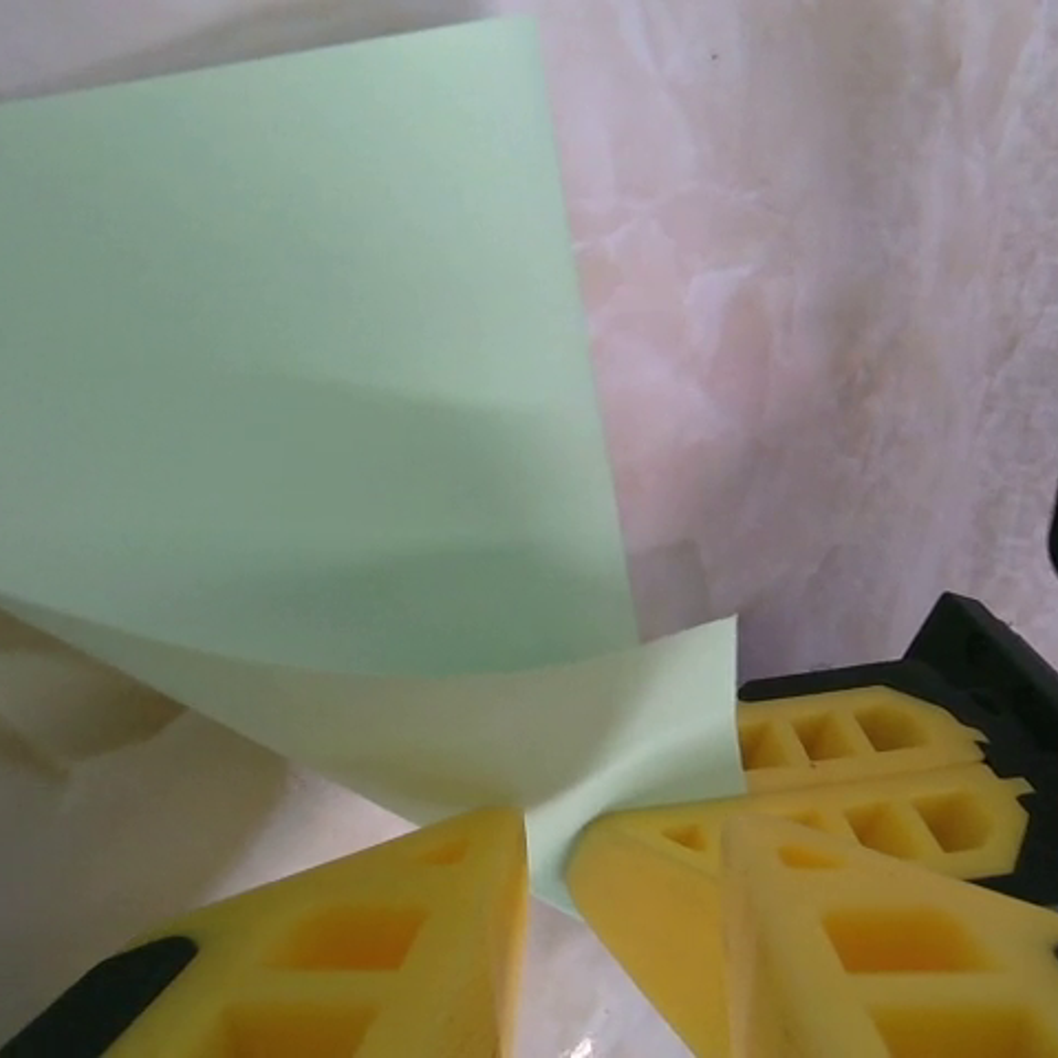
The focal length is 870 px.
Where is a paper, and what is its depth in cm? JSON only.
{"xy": [267, 435], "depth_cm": 8.7}
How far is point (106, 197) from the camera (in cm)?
7.0
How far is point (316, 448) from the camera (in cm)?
9.2
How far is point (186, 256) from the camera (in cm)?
7.7
